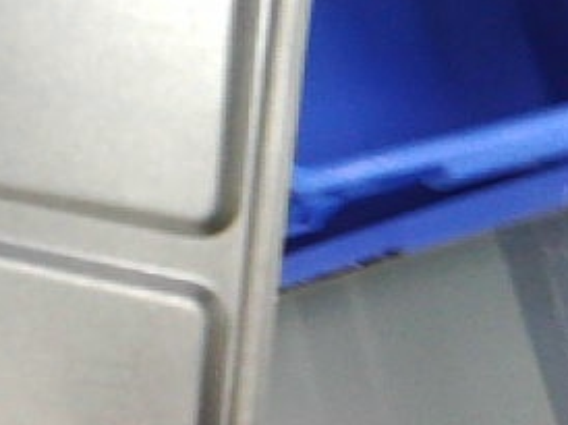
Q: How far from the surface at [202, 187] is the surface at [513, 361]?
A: Roughly 36.7 inches.
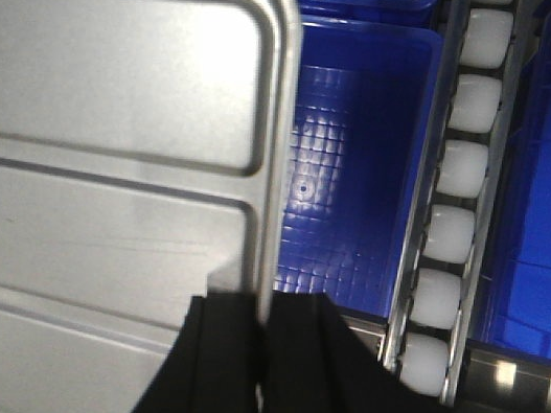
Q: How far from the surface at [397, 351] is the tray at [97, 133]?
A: Roughly 8.5 inches.
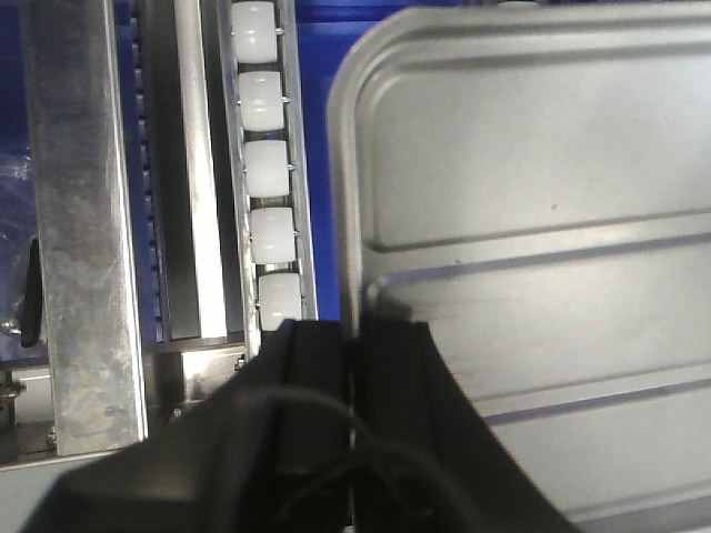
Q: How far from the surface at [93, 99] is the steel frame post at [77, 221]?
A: Roughly 2.4 inches.
